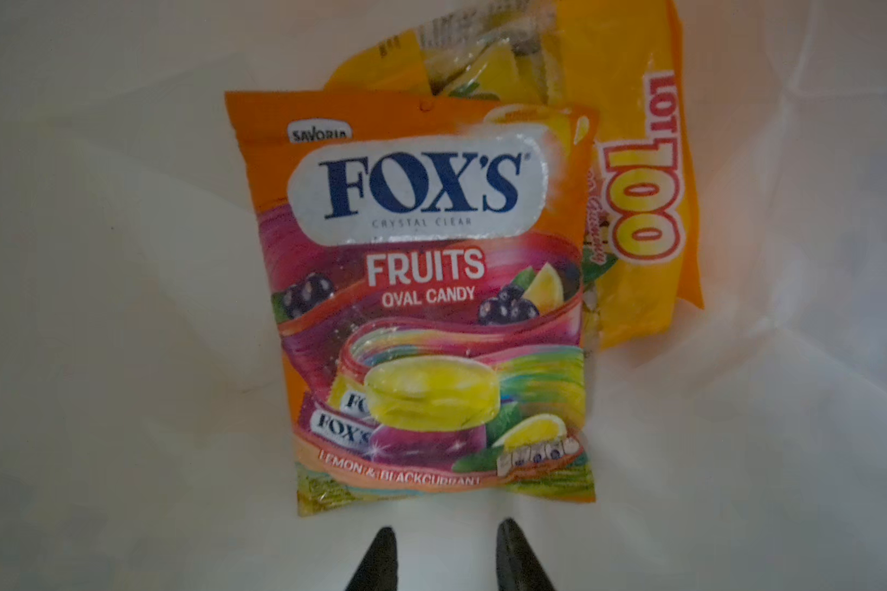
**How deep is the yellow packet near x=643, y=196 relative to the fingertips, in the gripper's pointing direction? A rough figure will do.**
96 millimetres

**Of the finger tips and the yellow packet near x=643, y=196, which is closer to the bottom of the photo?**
the finger tips

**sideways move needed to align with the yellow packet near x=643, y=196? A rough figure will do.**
83 millimetres right

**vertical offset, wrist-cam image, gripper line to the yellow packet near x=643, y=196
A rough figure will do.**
65 millimetres up

